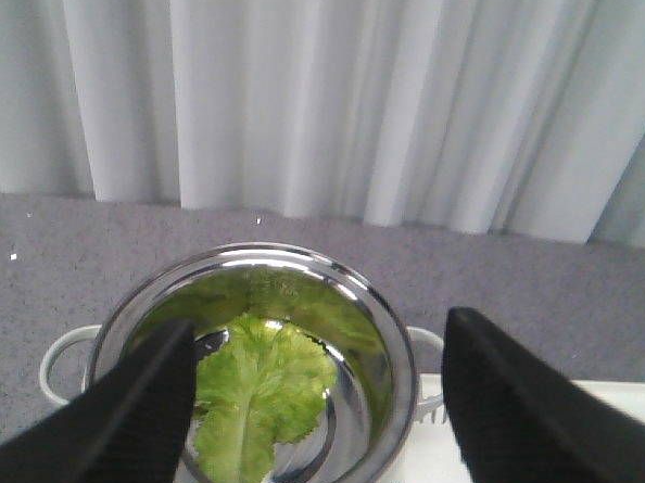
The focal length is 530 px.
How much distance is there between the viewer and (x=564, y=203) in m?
0.735

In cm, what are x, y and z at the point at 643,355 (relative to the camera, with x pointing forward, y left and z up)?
(61.9, -35.8, -12.7)

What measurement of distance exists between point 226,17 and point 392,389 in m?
0.449

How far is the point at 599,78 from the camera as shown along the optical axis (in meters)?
0.628

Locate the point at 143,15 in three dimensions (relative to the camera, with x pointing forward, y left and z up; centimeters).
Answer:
(61.8, 20.8, 26.3)

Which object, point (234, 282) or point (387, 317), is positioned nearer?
point (387, 317)

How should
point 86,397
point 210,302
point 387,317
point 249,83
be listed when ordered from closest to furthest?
point 86,397, point 387,317, point 210,302, point 249,83

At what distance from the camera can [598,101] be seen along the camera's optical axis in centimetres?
64.1

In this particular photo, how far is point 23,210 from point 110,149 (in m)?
0.140

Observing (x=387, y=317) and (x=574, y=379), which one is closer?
(x=387, y=317)

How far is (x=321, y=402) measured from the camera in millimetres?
426

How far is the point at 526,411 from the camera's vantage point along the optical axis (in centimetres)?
8.3

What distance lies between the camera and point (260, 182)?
0.749 metres

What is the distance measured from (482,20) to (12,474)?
2.105 ft

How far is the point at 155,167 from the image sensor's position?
73.6 cm

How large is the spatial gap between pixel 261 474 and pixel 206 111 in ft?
1.423

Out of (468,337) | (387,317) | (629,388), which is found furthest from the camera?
(629,388)

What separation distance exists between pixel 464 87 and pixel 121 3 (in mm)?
411

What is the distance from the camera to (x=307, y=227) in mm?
730

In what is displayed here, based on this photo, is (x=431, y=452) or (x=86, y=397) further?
(x=431, y=452)

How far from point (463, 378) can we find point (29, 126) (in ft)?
2.409

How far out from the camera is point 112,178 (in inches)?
27.91

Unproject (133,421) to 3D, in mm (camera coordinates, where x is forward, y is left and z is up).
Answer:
(84, 29, -27)
